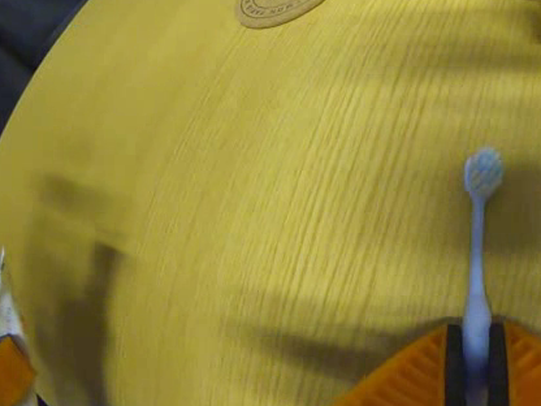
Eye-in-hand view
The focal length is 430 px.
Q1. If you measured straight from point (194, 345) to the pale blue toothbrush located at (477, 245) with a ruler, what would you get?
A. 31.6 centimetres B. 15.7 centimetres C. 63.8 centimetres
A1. B. 15.7 centimetres

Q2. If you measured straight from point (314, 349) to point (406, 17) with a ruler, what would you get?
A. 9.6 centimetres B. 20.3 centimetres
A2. B. 20.3 centimetres

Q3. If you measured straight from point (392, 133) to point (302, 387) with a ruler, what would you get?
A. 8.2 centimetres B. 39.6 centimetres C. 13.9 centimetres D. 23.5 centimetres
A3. C. 13.9 centimetres

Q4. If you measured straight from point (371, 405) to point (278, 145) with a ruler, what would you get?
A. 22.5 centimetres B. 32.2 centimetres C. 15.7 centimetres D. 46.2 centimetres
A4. C. 15.7 centimetres

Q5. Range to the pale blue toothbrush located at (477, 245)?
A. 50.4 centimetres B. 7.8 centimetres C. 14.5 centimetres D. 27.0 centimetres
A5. C. 14.5 centimetres

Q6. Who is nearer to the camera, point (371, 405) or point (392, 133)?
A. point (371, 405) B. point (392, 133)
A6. A. point (371, 405)

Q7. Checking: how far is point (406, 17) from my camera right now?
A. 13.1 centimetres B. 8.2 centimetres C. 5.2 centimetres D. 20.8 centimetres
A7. D. 20.8 centimetres

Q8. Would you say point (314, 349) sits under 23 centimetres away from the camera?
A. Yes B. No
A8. A. Yes

